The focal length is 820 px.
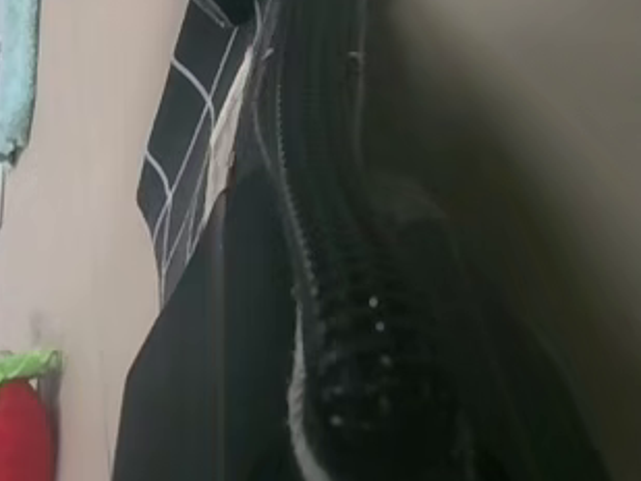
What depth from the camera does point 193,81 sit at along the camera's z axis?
19.9cm

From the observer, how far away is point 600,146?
10.5cm

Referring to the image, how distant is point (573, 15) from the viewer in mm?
110

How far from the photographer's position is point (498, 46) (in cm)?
12.3

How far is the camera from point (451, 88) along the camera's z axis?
133mm

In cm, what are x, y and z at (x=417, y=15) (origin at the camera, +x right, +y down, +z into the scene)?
(1.7, -4.0, 14.3)

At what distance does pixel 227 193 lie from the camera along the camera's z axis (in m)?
0.075

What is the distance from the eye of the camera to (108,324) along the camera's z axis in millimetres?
324

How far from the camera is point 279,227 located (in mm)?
69

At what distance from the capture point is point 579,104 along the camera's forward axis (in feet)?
0.355

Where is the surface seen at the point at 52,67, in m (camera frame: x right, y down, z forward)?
(-0.168, -0.109, 0.491)
